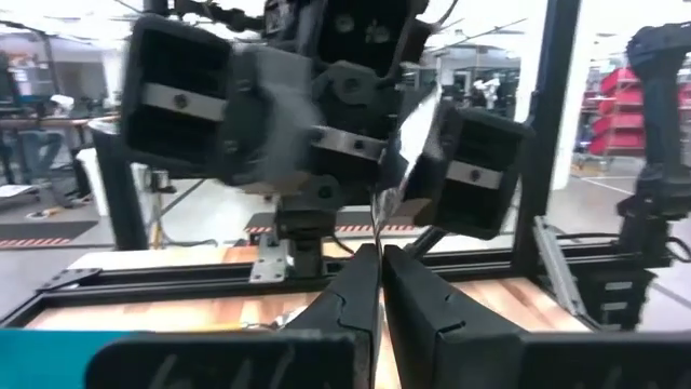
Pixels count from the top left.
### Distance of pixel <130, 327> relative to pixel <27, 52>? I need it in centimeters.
529.7 centimeters

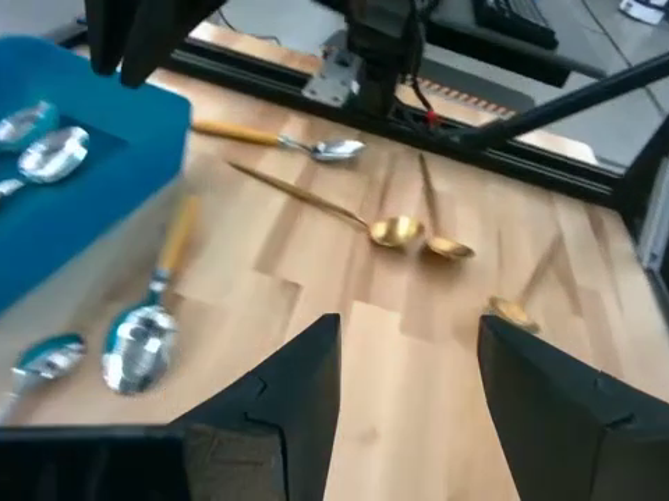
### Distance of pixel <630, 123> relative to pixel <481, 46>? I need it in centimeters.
308.2 centimeters

